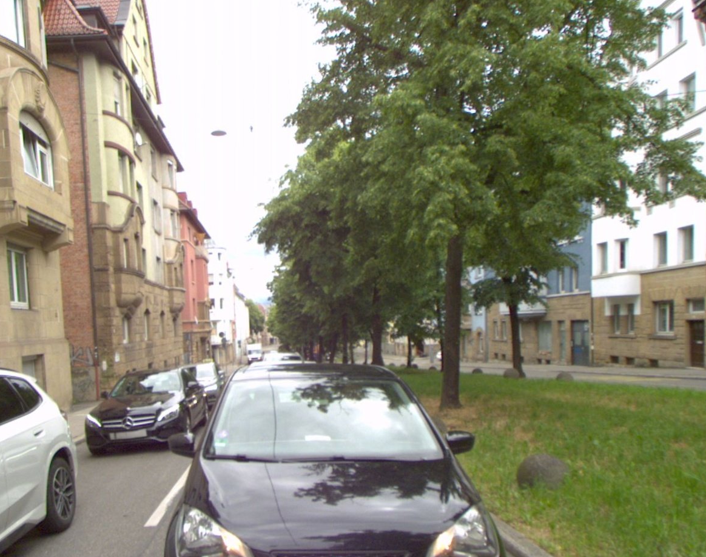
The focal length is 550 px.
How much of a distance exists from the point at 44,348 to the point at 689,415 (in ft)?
48.8

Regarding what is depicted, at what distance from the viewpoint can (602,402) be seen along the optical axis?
12084 millimetres

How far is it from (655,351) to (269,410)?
29597 mm

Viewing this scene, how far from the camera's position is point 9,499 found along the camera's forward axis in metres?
3.64

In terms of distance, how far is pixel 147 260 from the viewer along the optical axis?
28.6 meters

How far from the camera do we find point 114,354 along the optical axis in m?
20.9

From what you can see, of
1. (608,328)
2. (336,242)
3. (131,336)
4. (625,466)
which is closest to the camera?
(625,466)

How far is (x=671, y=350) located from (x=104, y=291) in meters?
25.7

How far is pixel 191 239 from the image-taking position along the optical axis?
46.8 metres

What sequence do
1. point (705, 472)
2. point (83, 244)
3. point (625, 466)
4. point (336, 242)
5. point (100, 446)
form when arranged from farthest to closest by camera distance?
point (83, 244) → point (336, 242) → point (100, 446) → point (625, 466) → point (705, 472)

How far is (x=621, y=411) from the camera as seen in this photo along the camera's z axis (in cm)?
1095

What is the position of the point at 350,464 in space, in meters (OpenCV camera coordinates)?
(-0.06, 1.36, 3.94)

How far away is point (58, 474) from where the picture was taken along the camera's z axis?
485 cm

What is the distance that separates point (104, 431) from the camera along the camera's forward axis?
27.6 ft

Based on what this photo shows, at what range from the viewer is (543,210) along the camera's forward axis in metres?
8.61

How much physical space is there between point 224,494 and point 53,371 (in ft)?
47.9

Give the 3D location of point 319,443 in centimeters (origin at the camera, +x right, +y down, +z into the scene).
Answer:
(-29, 123, 403)

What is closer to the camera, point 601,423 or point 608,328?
point 601,423

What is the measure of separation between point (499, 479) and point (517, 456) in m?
1.09

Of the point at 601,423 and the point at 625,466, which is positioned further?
the point at 601,423

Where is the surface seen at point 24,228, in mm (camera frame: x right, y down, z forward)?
(-8005, -1262, 12462)

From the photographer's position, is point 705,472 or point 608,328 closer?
point 705,472

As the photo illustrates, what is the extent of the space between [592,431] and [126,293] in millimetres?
18888
